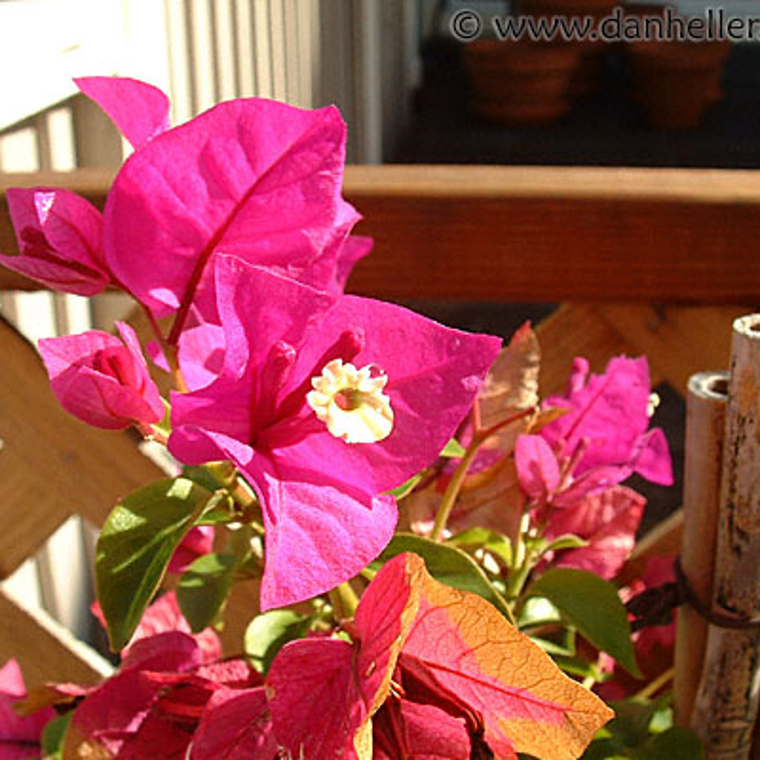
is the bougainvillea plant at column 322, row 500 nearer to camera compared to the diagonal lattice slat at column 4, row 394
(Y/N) Y
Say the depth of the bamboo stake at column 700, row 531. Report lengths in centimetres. 61.2cm
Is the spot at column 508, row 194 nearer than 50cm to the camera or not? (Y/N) N
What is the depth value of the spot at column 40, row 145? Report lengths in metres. 1.150m
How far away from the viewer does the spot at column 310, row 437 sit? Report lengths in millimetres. 476mm
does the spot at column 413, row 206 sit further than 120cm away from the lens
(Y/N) N
